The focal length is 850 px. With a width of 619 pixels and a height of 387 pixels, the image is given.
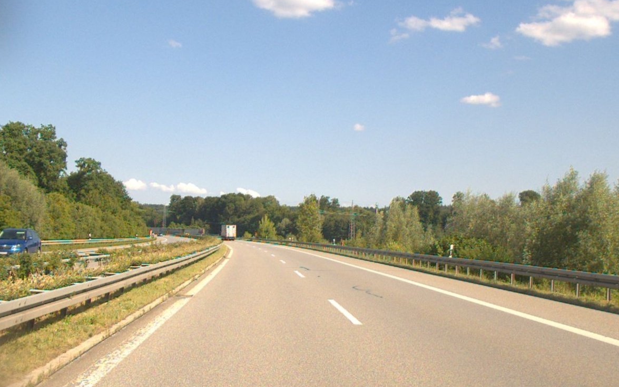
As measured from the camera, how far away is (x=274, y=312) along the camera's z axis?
1729 centimetres

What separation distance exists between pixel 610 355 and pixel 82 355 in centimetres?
698

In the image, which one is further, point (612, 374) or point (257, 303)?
point (257, 303)

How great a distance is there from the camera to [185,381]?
29.5 feet

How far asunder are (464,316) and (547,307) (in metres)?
3.11

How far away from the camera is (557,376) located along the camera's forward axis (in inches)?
382

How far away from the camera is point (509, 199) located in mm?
52043

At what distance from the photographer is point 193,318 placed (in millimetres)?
15937

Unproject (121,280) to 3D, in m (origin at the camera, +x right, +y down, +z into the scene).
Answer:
(-3.88, 1.71, 17.41)

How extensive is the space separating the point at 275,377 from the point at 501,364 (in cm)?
298

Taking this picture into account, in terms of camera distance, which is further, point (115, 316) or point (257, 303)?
point (257, 303)

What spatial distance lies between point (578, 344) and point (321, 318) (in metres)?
5.30

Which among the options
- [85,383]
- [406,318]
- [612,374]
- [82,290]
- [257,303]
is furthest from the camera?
[257,303]

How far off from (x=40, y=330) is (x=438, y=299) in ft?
38.8

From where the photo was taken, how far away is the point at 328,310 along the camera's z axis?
18.1m

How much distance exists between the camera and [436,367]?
10.2m

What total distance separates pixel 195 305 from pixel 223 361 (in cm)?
852

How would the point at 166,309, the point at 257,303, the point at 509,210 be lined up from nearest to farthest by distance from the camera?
the point at 166,309
the point at 257,303
the point at 509,210

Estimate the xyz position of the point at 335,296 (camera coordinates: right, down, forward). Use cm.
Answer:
(68, 259, 2250)

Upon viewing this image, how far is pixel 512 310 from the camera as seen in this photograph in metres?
18.3

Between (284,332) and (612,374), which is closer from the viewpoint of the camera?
(612,374)

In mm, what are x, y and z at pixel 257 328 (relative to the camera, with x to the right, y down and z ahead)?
(-884, 2170, 14294)

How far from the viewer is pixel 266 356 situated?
35.8 feet
